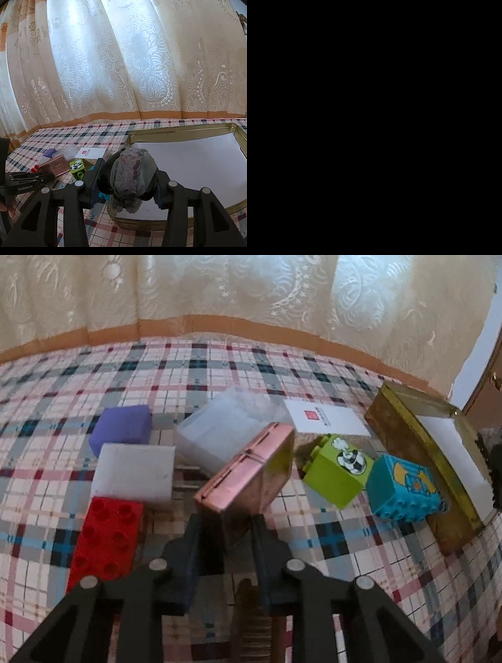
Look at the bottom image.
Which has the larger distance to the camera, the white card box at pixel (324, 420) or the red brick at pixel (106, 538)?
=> the white card box
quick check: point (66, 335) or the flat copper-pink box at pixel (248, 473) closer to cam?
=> the flat copper-pink box at pixel (248, 473)
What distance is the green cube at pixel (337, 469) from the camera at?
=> about 144 millimetres
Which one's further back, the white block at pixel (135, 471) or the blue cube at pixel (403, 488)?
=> the blue cube
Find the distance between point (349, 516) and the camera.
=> about 156 millimetres
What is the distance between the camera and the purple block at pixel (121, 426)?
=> about 137 millimetres
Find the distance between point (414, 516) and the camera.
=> about 156 millimetres
